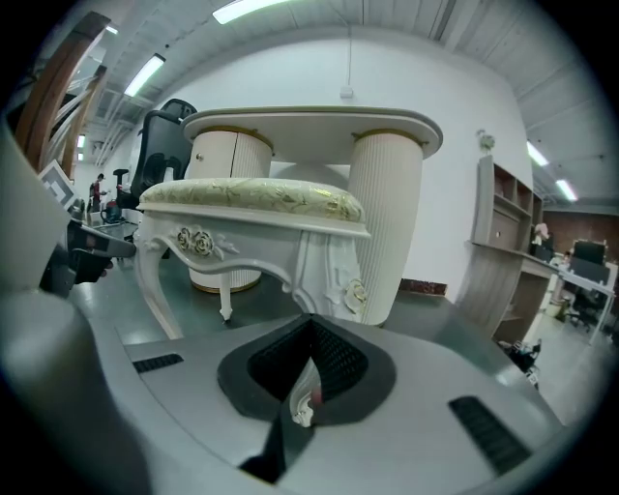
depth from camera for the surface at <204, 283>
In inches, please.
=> About 22.3 inches from the camera.
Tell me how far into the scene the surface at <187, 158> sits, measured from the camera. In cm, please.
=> The camera is 84.3 centimetres from the surface at <187, 158>.
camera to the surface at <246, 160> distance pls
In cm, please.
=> Depth: 51.5 centimetres.
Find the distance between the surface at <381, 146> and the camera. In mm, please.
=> Roughly 391 millimetres.
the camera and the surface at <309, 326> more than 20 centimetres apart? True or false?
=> False.
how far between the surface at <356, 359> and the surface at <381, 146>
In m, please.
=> My estimate is 0.544 metres.
